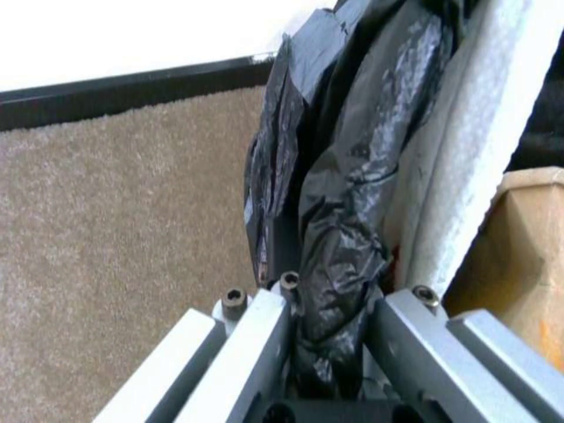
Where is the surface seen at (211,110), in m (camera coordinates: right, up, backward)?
(-0.105, 0.114, -0.435)

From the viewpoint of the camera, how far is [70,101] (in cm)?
36.0

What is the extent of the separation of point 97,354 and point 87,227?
0.119m

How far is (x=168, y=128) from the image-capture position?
0.414m

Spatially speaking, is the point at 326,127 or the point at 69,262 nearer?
the point at 326,127

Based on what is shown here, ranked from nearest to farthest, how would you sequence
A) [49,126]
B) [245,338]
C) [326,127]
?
[245,338], [326,127], [49,126]

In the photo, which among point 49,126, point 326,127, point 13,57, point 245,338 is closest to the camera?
point 245,338

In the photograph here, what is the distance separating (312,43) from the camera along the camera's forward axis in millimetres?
132

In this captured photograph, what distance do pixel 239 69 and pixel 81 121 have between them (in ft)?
0.732

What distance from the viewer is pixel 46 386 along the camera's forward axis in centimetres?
32.4

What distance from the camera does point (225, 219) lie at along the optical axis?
413 millimetres

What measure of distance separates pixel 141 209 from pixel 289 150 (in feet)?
1.058

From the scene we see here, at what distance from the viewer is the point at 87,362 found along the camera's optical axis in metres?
0.338

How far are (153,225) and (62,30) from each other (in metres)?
0.191

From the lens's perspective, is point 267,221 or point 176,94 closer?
point 267,221

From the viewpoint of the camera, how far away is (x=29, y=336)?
32.9 centimetres

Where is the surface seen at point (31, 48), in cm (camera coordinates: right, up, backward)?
(-27.4, 13.4, -31.2)

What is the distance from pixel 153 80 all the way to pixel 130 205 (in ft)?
0.423

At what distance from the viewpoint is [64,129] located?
379mm

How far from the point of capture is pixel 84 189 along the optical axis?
1.221 ft

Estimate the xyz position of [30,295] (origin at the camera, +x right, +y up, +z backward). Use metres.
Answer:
(-0.296, -0.075, -0.337)

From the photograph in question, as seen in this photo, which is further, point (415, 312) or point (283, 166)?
point (283, 166)
